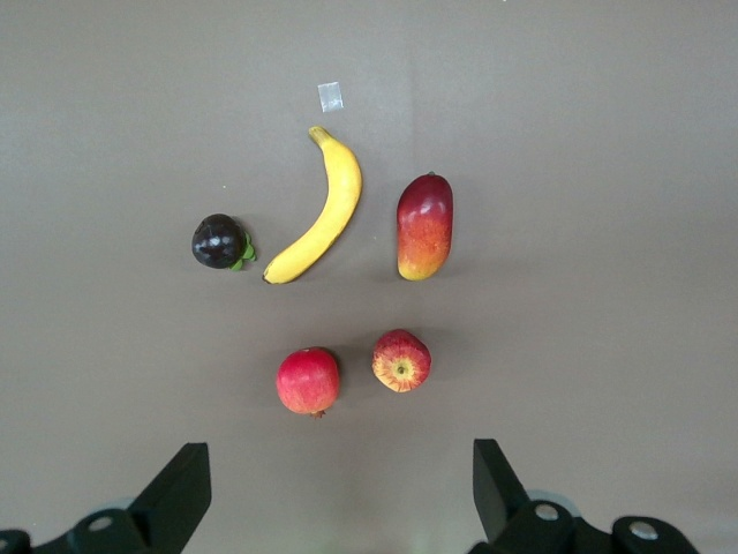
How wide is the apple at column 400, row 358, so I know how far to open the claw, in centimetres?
approximately 7.1 centimetres

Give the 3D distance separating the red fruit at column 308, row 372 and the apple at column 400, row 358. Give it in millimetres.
approximately 110 millimetres

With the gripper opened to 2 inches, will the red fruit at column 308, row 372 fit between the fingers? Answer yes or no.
no

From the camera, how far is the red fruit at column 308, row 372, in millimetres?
approximately 525 millimetres

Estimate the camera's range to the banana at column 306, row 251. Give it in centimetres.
approximately 51.1 centimetres

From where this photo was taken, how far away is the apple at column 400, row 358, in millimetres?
approximately 516 millimetres

